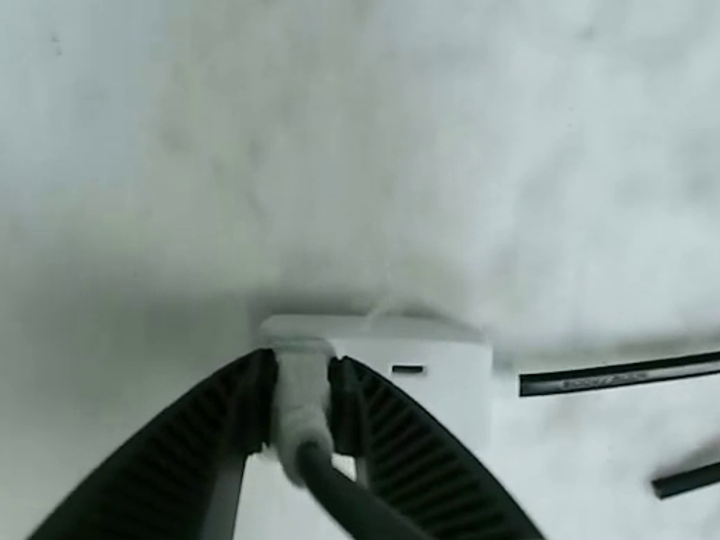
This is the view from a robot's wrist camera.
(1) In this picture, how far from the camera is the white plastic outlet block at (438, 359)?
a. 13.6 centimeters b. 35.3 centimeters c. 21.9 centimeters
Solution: a
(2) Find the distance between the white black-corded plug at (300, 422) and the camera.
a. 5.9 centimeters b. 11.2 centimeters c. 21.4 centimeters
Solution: b
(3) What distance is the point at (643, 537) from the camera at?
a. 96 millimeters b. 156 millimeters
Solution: b
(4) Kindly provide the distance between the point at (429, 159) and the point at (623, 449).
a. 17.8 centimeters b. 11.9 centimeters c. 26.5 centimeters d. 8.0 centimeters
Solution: d
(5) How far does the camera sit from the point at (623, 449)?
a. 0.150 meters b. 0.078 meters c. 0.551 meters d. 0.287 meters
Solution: a
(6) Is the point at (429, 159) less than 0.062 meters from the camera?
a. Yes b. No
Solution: b
